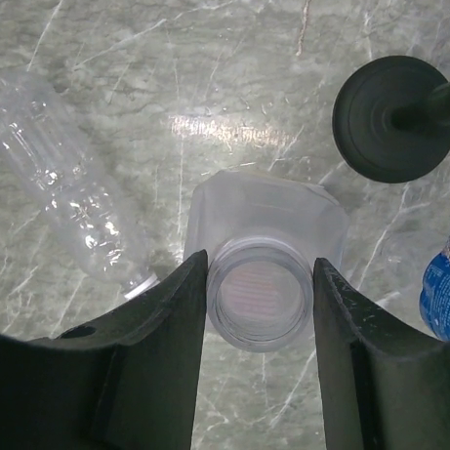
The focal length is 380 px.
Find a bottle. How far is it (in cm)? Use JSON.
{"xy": [28, 123], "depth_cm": 34.2}
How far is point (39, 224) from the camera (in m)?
0.36
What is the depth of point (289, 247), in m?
0.15
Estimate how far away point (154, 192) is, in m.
0.35
